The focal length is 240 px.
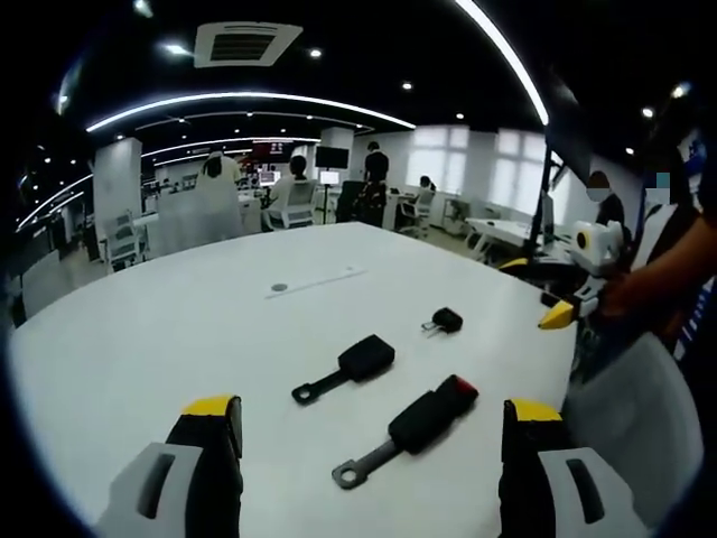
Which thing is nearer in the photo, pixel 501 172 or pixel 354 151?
pixel 501 172

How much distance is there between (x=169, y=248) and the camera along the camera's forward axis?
2.712 ft

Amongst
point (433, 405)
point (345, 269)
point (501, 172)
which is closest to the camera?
point (433, 405)

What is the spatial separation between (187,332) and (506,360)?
610 mm

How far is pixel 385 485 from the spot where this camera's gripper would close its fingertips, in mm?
161

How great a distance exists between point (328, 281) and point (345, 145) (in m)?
5.92

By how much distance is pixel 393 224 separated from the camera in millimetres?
4079

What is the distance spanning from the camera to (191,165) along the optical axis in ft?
14.18

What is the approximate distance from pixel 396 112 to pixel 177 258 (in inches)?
206.95

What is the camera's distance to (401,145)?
470.6 centimetres

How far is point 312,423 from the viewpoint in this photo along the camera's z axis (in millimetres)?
250

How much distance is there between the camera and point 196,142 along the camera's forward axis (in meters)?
3.84

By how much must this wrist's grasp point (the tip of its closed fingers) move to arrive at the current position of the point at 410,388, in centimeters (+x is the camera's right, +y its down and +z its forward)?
(5.2, 8.3, 19.9)

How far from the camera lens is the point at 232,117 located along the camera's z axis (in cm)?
362.1

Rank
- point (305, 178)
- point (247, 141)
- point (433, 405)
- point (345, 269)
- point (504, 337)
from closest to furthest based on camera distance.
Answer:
1. point (433, 405)
2. point (504, 337)
3. point (345, 269)
4. point (305, 178)
5. point (247, 141)

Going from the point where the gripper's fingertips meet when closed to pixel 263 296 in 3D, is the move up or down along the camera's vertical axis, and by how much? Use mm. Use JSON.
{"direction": "up", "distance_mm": 41}

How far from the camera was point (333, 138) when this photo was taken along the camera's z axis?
5.01 m

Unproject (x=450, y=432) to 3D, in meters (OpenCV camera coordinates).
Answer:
(0.099, 0.180, 0.247)

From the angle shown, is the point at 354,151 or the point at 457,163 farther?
the point at 354,151

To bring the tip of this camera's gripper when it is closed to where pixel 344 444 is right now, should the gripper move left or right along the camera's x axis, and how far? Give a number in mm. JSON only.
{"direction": "left", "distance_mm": 35}

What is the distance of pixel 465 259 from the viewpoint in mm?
873

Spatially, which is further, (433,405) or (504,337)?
(504,337)

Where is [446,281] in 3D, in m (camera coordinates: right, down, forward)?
(0.217, -0.020, 0.665)

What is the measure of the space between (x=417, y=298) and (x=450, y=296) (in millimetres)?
96

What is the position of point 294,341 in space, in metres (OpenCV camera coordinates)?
(-0.133, 0.090, 0.386)

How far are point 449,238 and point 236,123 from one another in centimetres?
570.1

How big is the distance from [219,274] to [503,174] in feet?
14.19
